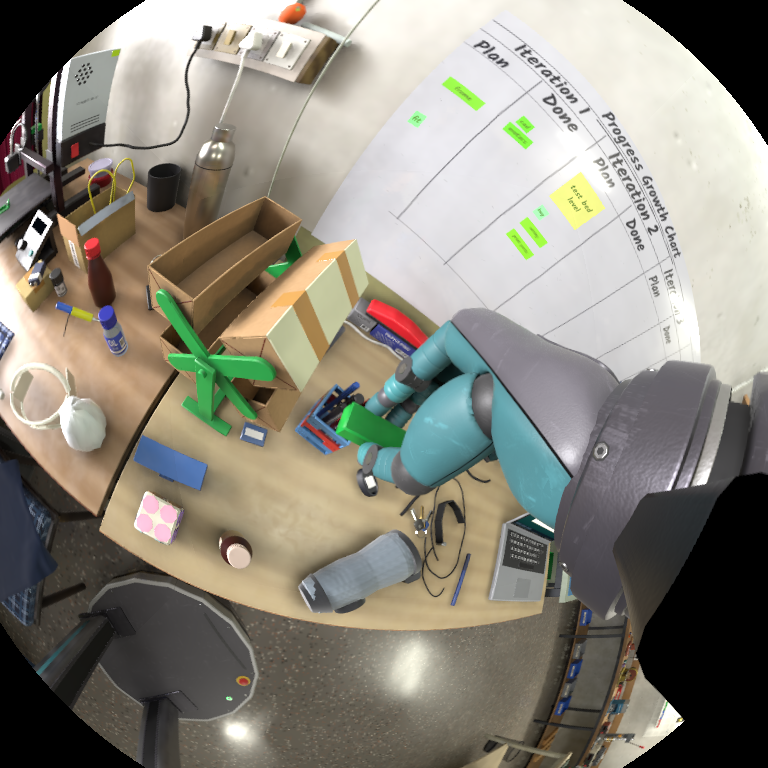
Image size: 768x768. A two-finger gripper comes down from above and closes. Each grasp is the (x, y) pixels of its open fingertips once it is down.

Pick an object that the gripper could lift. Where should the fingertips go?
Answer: [[137, 504], [185, 529]]

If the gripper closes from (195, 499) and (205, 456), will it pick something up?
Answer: No

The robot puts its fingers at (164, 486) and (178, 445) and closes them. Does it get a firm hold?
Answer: Yes

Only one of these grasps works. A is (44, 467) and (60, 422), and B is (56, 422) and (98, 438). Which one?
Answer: B

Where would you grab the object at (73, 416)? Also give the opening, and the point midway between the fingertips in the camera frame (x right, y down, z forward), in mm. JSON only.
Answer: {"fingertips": [[63, 443], [95, 401]], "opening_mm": 78, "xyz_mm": [-400, 50, 191]}

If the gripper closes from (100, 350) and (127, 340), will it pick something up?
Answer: No

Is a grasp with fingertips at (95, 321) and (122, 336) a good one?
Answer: Yes

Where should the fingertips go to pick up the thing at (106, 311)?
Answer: [[98, 333], [122, 318]]

